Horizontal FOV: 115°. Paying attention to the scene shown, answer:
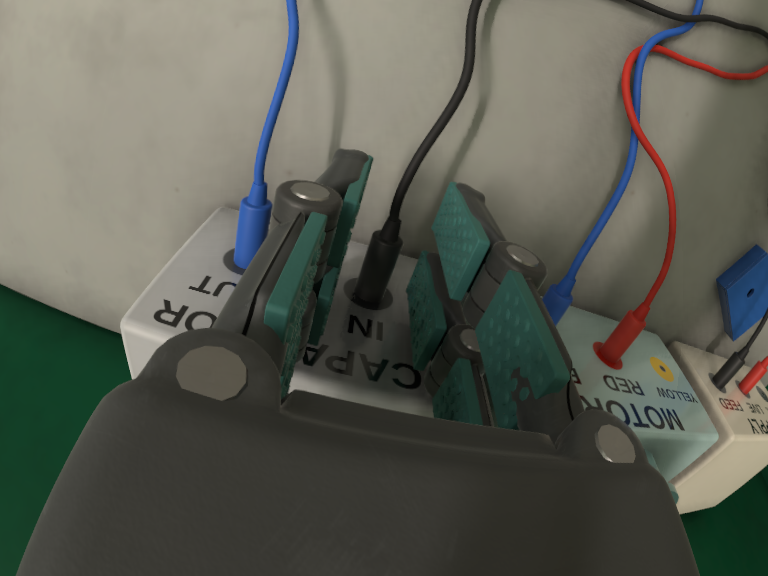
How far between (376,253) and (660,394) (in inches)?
6.96

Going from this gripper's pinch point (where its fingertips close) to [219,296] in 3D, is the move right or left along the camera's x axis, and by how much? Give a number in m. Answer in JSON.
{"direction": "left", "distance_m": 0.064}

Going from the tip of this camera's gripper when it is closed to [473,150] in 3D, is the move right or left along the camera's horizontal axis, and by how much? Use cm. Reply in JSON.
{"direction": "right", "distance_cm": 4.0}

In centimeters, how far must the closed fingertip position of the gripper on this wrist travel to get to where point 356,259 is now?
5.7

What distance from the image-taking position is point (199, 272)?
140 mm

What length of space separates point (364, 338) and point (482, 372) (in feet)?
0.162

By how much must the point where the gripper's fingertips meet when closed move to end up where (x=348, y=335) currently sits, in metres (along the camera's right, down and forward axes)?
(-0.015, 0.030, 0.011)

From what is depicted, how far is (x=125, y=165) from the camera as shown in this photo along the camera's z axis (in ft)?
0.569

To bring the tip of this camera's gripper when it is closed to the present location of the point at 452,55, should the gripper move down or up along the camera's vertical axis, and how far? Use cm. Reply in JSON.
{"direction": "up", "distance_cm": 9.0}

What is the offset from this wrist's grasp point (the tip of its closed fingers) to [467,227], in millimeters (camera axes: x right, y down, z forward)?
(21, -4, -24)

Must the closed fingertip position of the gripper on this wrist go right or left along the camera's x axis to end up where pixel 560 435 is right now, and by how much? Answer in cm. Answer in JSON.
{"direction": "right", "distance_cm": 2.5}

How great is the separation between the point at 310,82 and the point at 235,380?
0.156 meters

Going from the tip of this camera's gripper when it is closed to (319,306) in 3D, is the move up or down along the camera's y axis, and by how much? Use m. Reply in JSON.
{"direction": "down", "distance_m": 0.018}

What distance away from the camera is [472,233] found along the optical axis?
100mm

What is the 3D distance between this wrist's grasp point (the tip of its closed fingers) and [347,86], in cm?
8.5

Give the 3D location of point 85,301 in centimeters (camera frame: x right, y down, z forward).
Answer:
(-23.0, 1.0, 23.0)

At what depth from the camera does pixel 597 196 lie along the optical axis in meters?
0.180

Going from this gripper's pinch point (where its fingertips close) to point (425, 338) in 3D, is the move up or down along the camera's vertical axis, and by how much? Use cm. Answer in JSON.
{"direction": "down", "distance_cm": 2.8}

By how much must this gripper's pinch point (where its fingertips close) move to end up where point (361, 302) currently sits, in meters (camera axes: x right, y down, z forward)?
(-0.012, 0.019, 0.029)

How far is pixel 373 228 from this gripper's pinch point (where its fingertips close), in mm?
70
